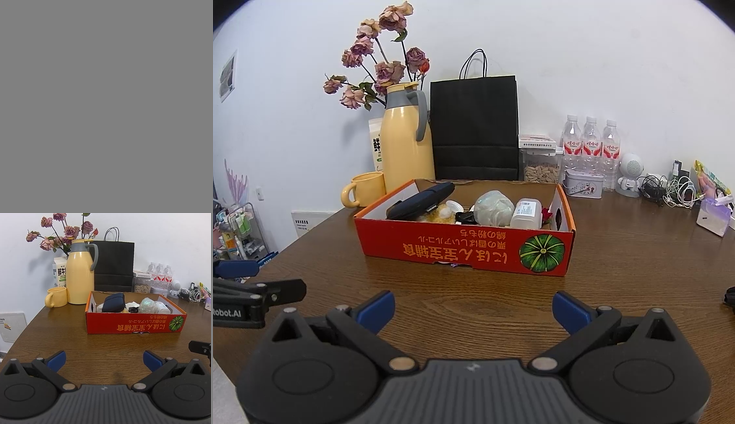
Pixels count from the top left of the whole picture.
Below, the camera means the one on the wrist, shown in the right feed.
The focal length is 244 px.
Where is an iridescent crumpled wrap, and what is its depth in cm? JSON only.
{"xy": [493, 207], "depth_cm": 36.3}
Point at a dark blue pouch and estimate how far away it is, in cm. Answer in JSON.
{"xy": [422, 201], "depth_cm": 36.5}
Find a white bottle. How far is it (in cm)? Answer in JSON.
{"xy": [526, 209], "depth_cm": 36.1}
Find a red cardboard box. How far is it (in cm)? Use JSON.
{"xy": [441, 250], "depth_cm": 34.1}
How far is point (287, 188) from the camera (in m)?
1.049
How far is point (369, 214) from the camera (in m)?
0.387
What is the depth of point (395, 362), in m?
0.055
